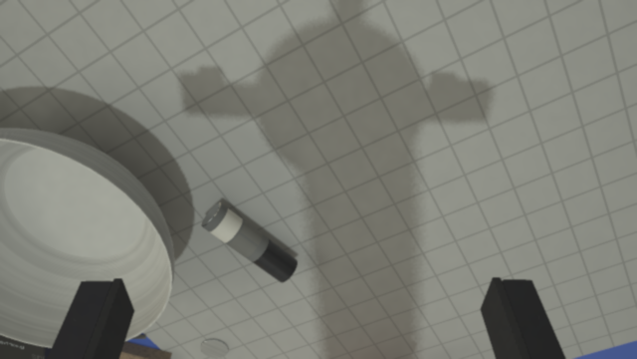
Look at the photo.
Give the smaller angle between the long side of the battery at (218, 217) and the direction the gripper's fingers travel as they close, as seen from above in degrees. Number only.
44
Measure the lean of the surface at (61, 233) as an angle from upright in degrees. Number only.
90
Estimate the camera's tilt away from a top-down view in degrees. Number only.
33
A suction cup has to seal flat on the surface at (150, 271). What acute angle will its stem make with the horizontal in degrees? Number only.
40
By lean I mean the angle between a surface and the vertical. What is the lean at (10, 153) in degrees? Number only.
49
